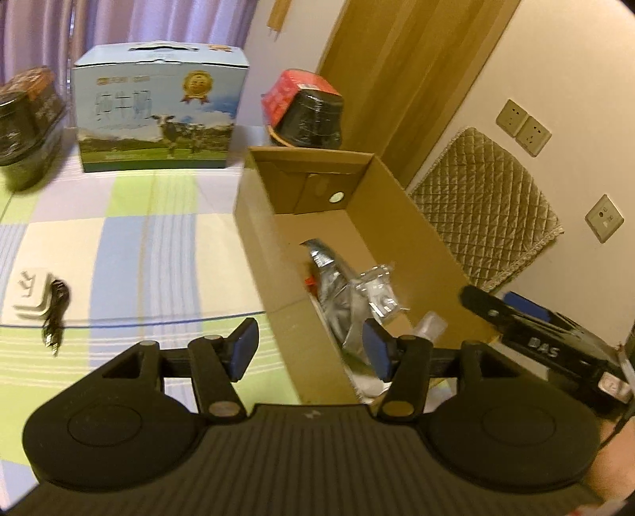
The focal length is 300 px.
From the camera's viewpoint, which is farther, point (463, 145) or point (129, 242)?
point (463, 145)

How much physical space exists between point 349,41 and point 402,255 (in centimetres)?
48.3

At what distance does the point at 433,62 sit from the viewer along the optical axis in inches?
24.73

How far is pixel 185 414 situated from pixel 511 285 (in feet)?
2.907

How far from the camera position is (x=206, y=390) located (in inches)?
2.63

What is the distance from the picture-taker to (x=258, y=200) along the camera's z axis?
33.2 cm

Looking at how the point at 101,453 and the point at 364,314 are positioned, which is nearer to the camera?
the point at 101,453

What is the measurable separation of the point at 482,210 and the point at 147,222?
2.577 feet

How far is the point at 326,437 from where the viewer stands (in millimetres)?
52

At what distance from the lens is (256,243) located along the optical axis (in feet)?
1.175

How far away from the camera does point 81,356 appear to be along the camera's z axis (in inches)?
9.61

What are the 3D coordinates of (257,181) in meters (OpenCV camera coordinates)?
(-0.063, -0.081, 0.328)

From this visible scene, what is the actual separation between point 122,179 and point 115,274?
0.192 m

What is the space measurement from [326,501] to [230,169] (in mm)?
541

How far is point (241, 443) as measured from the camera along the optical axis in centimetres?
4.9

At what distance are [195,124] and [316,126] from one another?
196mm

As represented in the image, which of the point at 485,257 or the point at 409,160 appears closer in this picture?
the point at 485,257

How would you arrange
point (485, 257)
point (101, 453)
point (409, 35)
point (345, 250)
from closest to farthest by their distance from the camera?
point (101, 453), point (345, 250), point (409, 35), point (485, 257)

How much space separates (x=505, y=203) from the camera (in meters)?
0.654

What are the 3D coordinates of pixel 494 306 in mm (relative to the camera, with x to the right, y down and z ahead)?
(134, 40, 186)

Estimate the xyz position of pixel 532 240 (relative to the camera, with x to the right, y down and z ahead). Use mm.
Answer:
(541, -29, 583)

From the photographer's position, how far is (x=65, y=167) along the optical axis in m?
0.382

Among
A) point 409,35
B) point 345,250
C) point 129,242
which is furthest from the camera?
point 409,35
